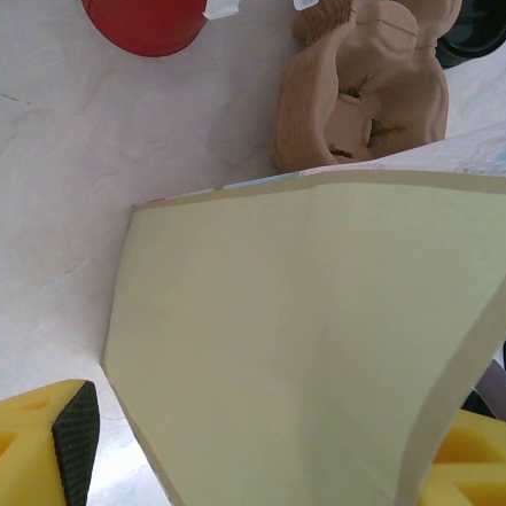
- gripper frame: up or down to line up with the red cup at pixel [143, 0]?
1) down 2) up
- 2
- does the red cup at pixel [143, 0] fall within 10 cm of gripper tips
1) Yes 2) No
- 2
